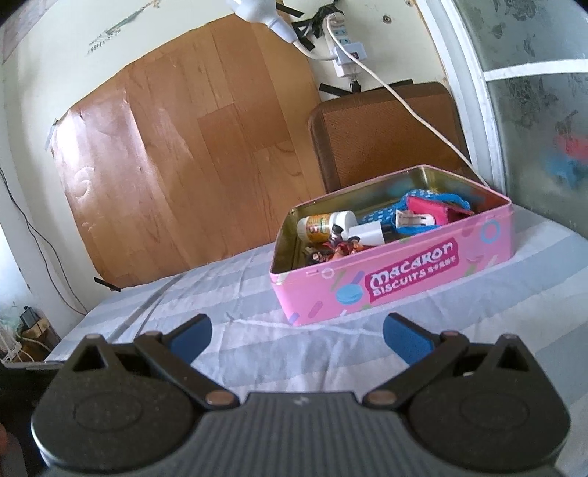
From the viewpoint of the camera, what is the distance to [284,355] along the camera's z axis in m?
0.264

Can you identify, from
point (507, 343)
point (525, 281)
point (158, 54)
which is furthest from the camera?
point (158, 54)

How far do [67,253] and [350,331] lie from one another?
868 millimetres

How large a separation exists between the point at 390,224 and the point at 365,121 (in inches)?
9.70

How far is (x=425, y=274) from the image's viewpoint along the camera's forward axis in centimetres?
26.7

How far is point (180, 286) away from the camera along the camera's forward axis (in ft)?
1.823

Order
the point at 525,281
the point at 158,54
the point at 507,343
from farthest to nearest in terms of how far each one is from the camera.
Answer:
the point at 158,54, the point at 525,281, the point at 507,343

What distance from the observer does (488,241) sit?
0.248 metres

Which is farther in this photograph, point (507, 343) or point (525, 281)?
point (525, 281)

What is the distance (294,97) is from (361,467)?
1.917 ft

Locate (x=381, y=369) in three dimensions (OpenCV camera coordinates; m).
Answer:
(0.068, 0.098, 0.210)

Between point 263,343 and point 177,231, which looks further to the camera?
point 177,231

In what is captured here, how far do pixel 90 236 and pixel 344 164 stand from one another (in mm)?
709

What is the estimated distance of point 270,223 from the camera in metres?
0.620

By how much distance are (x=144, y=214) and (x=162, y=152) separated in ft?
0.523

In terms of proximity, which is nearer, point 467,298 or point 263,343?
point 467,298

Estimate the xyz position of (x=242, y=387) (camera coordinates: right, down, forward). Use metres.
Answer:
(-0.058, 0.131, 0.241)

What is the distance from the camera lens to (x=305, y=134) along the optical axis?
0.535 metres

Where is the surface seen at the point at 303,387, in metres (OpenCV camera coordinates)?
(0.002, 0.118, 0.221)

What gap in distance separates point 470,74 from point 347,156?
377 mm

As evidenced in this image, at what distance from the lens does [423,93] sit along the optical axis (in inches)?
19.22

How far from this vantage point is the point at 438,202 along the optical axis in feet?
1.165

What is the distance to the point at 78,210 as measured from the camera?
57.2 cm
